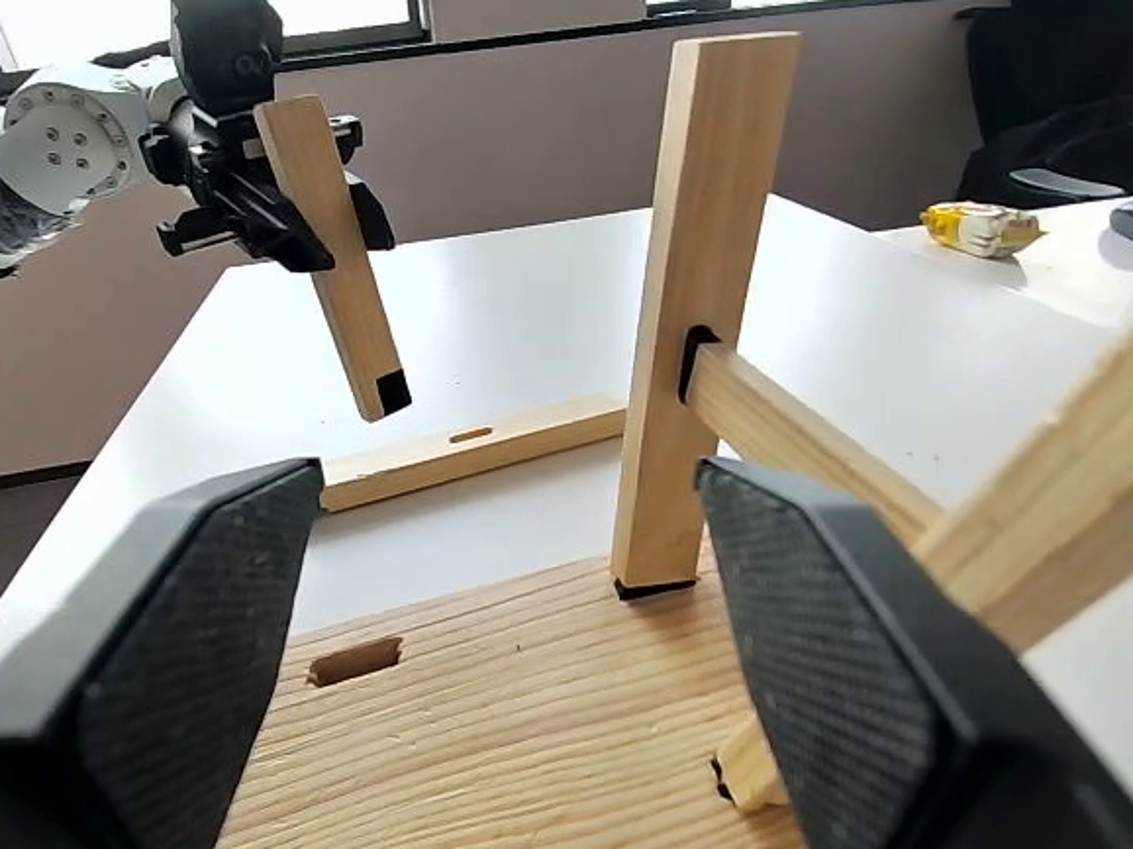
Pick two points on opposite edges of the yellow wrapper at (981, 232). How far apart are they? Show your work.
Physical size ≈ 5.2 cm
Opposite edges: (977, 256), (986, 204)
Apparent size = √((986 − 977)² + (256 − 204)²) = 53 px
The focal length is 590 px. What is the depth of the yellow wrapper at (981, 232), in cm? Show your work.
Distance = focal length × physical size / apparent size = 590 × 5.2 / 53 = 57.9 cm
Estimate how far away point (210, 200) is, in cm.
25.9
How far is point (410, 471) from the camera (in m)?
0.375
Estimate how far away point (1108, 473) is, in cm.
9.0
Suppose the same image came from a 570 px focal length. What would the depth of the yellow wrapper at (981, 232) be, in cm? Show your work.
Distance = focal length × physical size / apparent size = 570 × 5.2 / 53 = 55.9 cm
